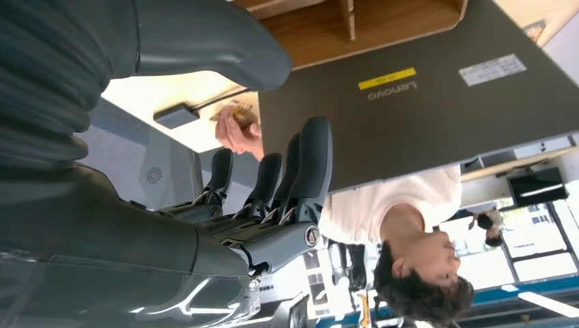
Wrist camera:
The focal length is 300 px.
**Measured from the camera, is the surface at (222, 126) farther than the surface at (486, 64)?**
Yes

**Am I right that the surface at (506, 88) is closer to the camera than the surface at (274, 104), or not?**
Yes

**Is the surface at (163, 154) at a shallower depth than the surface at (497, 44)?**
No

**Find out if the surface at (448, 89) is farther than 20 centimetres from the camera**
Yes

